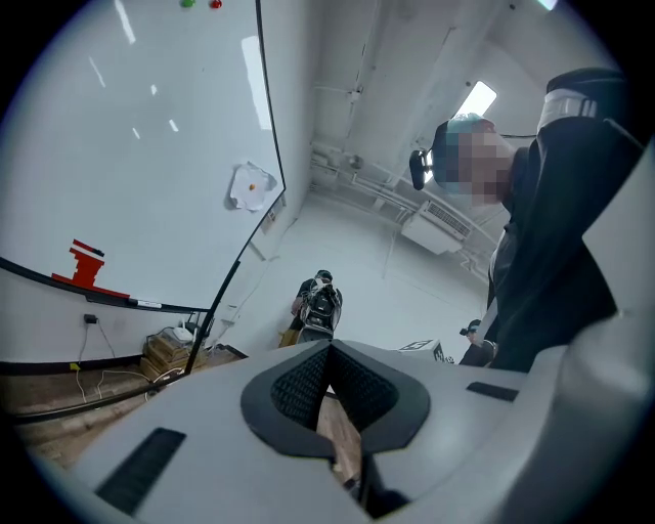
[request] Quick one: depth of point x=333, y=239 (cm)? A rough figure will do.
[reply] 251 centimetres
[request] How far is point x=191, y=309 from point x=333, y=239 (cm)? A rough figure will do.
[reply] 215 centimetres
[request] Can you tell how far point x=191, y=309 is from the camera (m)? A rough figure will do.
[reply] 0.56 metres
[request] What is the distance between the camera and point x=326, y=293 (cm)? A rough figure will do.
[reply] 162 centimetres
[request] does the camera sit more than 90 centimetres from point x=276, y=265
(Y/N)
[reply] Y
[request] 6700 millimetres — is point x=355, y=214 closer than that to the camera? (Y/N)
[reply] Y
